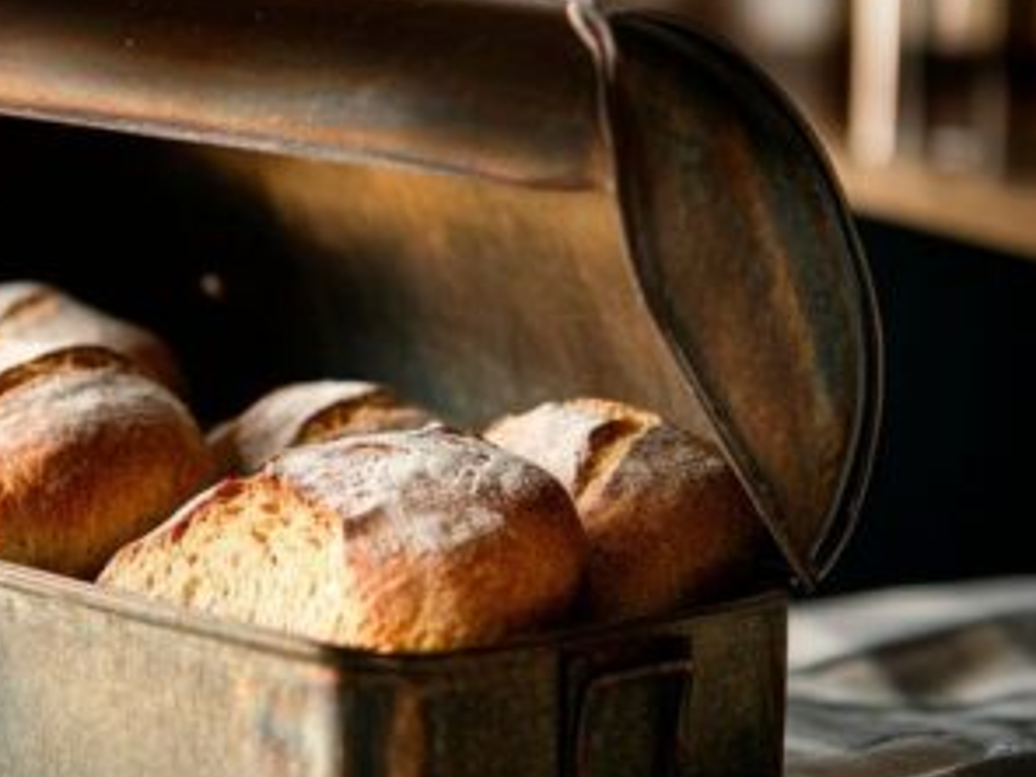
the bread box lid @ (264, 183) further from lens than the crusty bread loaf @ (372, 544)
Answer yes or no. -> yes
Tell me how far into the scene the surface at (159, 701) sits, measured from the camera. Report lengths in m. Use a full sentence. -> Judging by eye, the surface at (159, 701) is 1.33m from the camera.
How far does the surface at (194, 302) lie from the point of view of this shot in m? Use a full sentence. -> The surface at (194, 302) has a depth from the camera of 1.64m.
